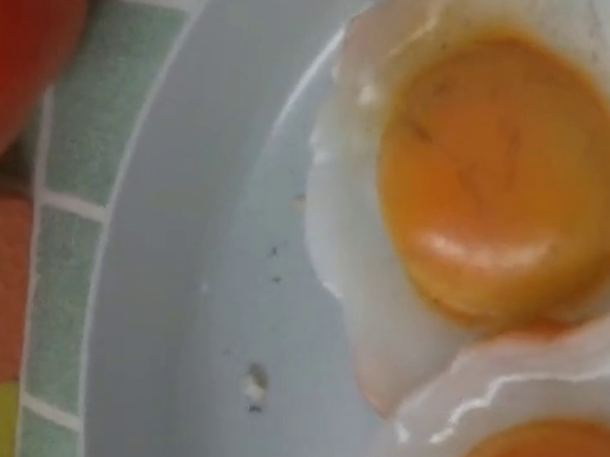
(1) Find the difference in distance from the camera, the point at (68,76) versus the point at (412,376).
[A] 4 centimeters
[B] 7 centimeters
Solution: [B] 7 centimeters
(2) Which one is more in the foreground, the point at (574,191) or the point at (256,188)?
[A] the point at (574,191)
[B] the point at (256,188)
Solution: [A] the point at (574,191)
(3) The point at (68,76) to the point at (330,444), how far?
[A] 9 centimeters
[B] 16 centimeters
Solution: [A] 9 centimeters
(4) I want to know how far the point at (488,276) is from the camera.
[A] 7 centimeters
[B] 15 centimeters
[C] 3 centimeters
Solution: [B] 15 centimeters
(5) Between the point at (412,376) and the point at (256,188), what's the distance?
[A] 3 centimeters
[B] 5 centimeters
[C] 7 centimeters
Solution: [B] 5 centimeters
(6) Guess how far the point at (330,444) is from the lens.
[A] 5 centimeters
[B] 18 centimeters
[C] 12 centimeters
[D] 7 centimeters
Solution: [B] 18 centimeters
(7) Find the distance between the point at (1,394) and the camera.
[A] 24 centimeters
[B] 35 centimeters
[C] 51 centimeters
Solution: [A] 24 centimeters
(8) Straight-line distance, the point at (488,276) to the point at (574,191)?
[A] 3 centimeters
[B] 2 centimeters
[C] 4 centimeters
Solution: [B] 2 centimeters
